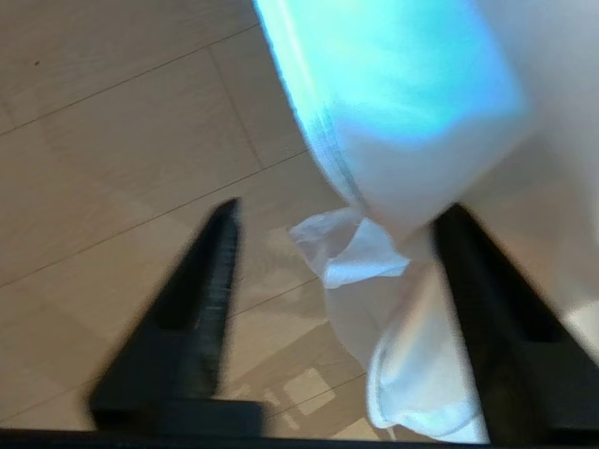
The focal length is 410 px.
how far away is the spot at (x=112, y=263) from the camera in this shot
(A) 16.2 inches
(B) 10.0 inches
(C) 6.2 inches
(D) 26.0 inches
D

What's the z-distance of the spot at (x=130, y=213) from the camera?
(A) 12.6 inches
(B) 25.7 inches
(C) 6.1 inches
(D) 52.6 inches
B

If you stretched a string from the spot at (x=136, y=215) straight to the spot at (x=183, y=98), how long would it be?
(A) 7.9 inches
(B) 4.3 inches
A

